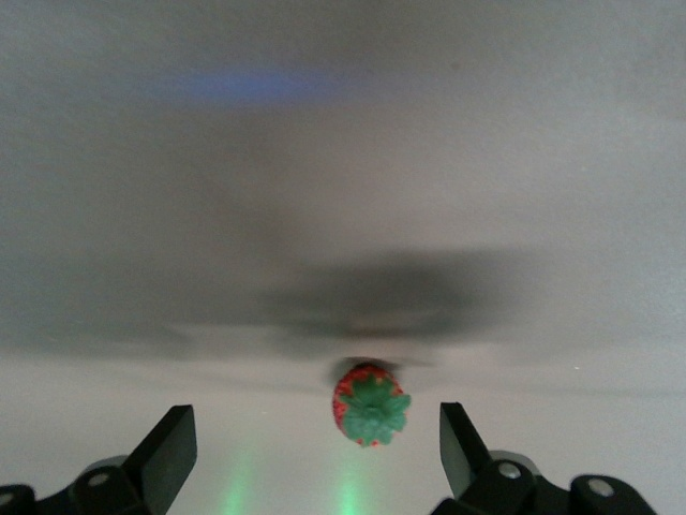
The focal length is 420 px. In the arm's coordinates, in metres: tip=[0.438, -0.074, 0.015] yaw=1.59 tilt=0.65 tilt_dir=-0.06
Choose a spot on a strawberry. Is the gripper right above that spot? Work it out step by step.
Strawberry: pixel (370, 403)
Going straight down, the gripper lands at: (322, 364)
Error right in the picture ≈ 0.020 m
Error up in the picture ≈ 0.004 m
Picture right, in the arm's axes = (cos(yaw), sin(yaw)) = (cos(1.59), sin(1.59)) = (-0.019, 1.000)
Picture up, in the arm's axes = (-sin(yaw), cos(yaw)) = (-1.000, -0.019)
Move = error right × picture right + error up × picture up = 0.020 × (-0.019, 1.000) + 0.004 × (-1.000, -0.019) = (-0.004, 0.020) m
Target = tip + move = (0.438, -0.074) + (-0.004, 0.020) = (0.434, -0.054) m
Distance to move = √((-0.004)² + 0.020²) = 0.02040 m
Lined up (within 0.02 m)? 0.02040 ≥ 0.02, so no
